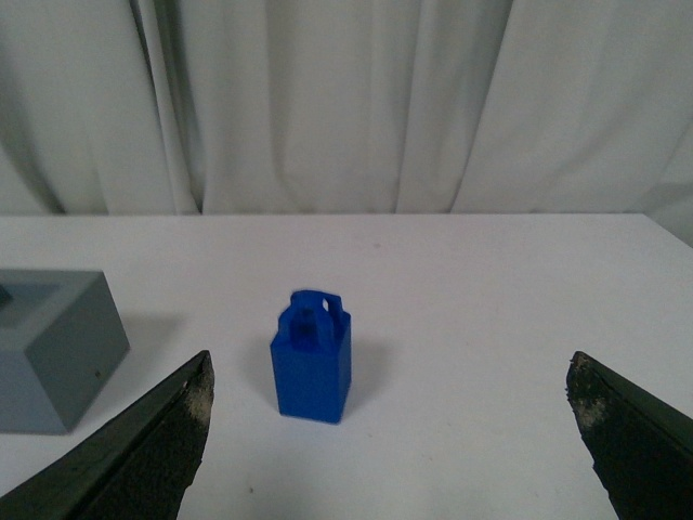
Where along the depth axis is pixel (54, 178), counting from the camera, in centimeters? Leave out the unit.
=> 58.4
Pixel (632, 210) and pixel (93, 38): distance, in centimeters? Leave out the unit.
=> 70.2
Find the distance between pixel (123, 90) and the camera. Report lengths in centimeters. Leave out the unit.
=> 50.6
dist pixel (273, 18) to pixel (123, 90), in centimeters? Leave out the unit.
=> 19.8
need distance pixel (48, 354) to pixel (54, 178)
Report lengths in centimeters. Leave out the unit.
=> 41.1
